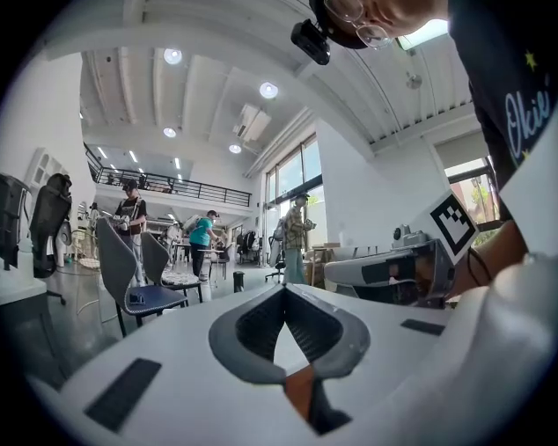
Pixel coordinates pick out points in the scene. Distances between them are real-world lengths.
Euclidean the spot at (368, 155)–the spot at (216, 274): 13.1 feet
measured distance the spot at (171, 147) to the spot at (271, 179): 16.6 feet
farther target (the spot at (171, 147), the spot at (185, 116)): the spot at (171, 147)
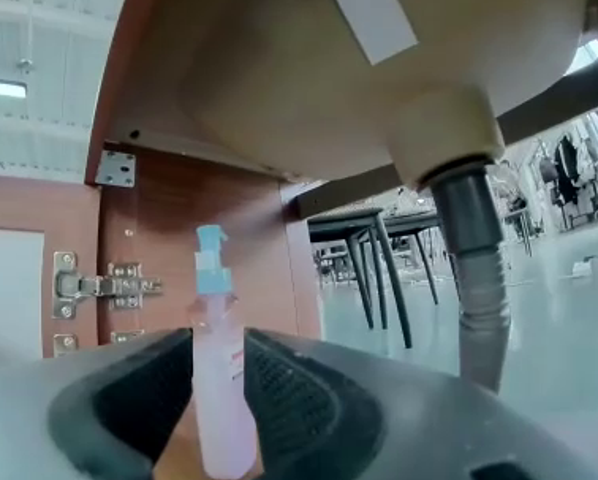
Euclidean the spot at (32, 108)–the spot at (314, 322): 12.5 feet
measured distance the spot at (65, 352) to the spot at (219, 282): 0.5 feet
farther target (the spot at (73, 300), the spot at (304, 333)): the spot at (304, 333)
